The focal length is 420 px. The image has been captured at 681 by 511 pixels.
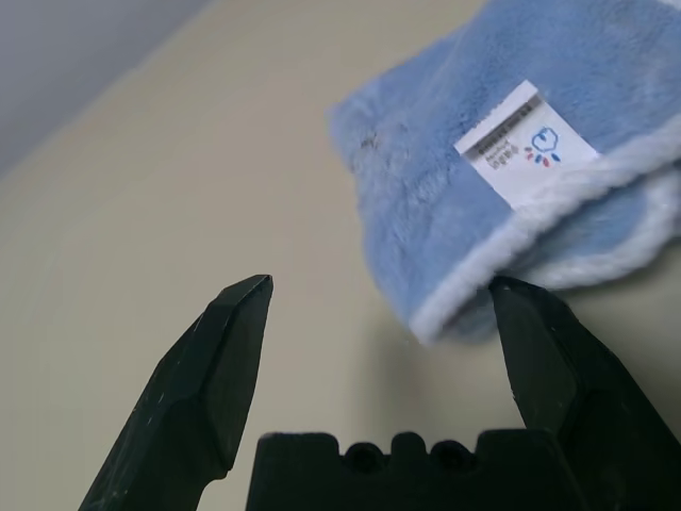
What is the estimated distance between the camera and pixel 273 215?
10.89 inches

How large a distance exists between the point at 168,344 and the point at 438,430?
177mm

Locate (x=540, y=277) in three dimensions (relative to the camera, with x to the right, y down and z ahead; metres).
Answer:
(0.067, 0.007, 0.136)

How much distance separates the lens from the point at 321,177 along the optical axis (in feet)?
0.896

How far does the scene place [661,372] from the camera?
121 millimetres

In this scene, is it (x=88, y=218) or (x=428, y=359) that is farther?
(x=88, y=218)

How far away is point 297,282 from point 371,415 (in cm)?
8.8

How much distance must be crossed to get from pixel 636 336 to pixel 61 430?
31.0cm

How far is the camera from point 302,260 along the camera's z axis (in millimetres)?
235

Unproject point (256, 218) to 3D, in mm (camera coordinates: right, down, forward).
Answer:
(-53, -25, 285)

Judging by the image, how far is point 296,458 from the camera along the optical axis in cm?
6.2

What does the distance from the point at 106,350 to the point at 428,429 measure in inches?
9.41

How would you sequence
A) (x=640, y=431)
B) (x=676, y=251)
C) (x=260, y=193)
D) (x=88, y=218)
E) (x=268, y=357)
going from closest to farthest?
(x=640, y=431) < (x=676, y=251) < (x=268, y=357) < (x=260, y=193) < (x=88, y=218)

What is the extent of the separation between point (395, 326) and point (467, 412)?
0.155 ft

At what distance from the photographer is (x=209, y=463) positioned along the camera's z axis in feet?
0.274

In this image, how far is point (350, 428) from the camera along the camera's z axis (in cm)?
16.0

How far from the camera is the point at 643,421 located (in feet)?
0.223

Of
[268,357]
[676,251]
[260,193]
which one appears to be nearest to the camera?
[676,251]

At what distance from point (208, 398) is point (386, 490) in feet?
0.122

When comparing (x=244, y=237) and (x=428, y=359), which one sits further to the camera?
(x=244, y=237)

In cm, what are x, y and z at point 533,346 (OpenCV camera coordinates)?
(4.6, 2.1, 9.5)

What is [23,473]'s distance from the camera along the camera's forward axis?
254 millimetres

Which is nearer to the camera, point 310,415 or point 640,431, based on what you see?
point 640,431
